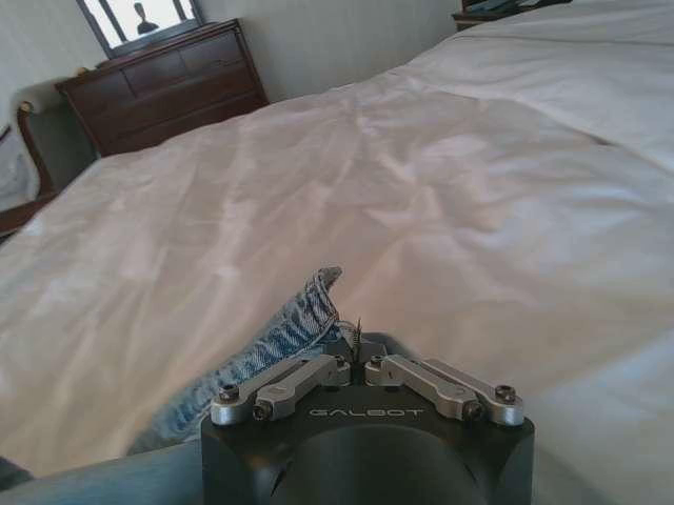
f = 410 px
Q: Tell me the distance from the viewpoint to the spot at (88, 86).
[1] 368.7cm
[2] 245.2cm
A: [2]
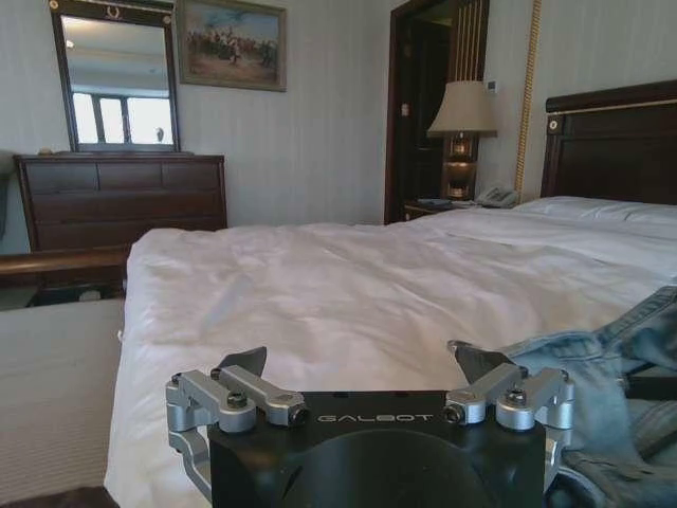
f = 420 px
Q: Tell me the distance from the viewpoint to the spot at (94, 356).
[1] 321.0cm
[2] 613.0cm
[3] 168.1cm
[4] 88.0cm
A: [4]
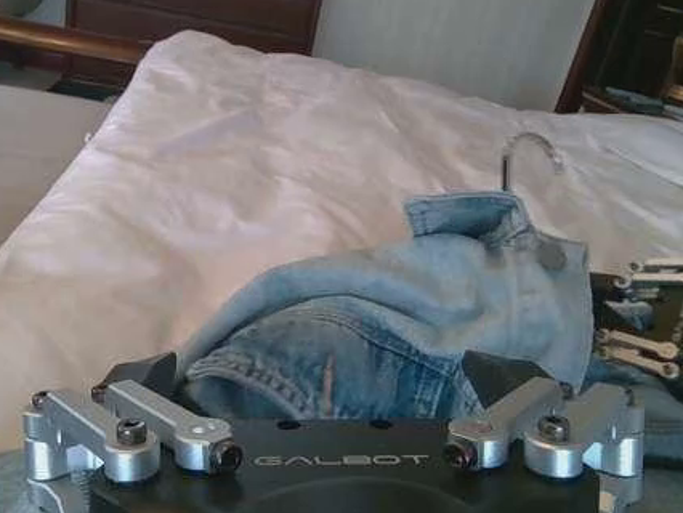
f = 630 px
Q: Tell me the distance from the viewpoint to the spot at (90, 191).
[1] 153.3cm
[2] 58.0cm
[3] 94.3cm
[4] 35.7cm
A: [2]
